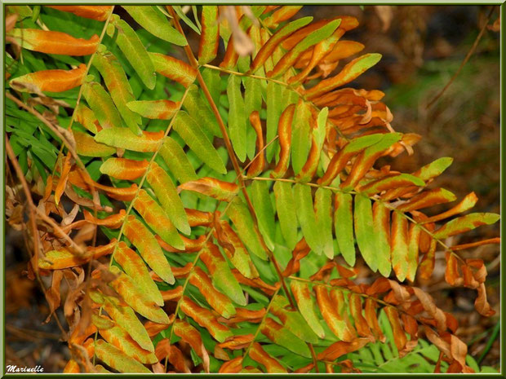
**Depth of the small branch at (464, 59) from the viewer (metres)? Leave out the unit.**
0.597

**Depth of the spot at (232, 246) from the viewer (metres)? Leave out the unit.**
0.523

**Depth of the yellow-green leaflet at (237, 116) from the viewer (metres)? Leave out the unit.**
0.534

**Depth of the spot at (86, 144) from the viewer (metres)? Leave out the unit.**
0.514

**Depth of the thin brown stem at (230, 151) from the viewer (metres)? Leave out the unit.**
0.549

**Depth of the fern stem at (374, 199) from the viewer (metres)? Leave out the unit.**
0.547

